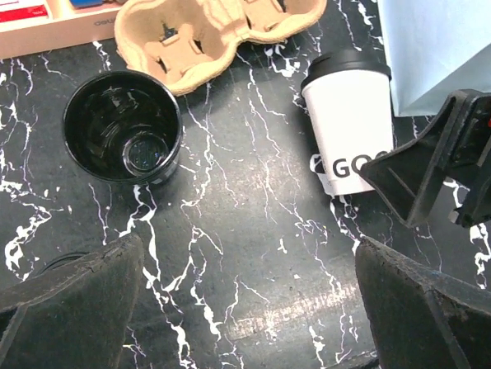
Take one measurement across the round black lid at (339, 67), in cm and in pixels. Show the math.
True span ≈ 7.0 cm
Endpoints: (308, 71), (383, 62)
Apparent span = √((383 - 308)² + (71 - 62)²) = 76 px
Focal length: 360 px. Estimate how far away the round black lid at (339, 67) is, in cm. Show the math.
Distance = focal length × true span / apparent span = 360 × 7.0 / 76 = 33.2 cm
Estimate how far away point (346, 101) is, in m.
0.322
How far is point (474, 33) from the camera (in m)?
0.272
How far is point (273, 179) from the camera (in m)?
0.383
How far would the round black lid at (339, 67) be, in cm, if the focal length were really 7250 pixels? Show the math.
Distance = focal length × true span / apparent span = 7250 × 7.0 / 76 = 667.8 cm
